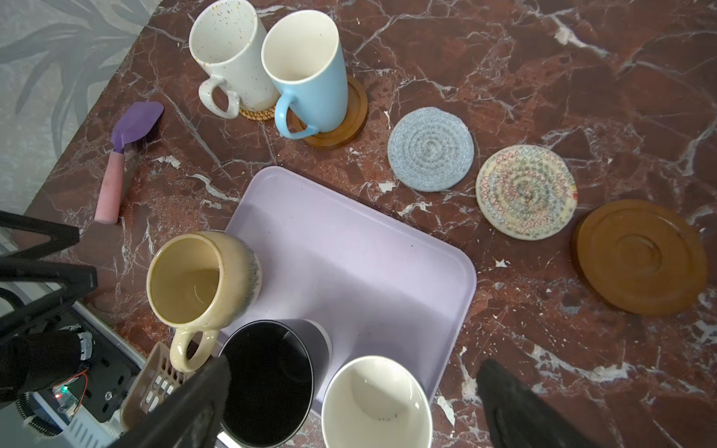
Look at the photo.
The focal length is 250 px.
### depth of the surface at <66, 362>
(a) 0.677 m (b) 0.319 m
b

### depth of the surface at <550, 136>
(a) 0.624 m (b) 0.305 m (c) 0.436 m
b

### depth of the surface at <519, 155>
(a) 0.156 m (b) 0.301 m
b

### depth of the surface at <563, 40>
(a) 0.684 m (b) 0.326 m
b

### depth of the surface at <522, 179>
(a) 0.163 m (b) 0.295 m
b

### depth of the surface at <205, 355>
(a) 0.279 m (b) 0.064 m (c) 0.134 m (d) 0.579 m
a

